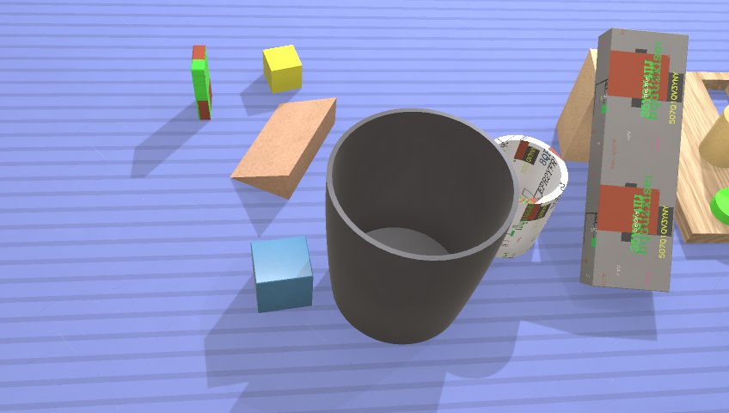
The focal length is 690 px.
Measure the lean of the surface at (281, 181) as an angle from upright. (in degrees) 0
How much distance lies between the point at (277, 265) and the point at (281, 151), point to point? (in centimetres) 12.6
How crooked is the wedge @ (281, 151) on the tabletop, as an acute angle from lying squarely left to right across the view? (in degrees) 68
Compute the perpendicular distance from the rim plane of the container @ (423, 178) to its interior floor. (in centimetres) 12.4
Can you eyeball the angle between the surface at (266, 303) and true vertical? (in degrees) 0
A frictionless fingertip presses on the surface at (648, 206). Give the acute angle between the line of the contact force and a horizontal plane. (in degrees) 54
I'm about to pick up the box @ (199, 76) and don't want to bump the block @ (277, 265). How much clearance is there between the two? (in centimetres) 16.3
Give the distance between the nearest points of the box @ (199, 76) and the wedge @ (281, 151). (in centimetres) 4.6
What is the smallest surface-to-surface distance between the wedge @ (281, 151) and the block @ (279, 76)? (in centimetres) 1.4
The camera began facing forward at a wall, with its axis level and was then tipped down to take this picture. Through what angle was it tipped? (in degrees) 53
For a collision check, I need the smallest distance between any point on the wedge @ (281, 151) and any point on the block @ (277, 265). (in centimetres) 6.5
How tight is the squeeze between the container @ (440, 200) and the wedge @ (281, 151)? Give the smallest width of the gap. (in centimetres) 6.0
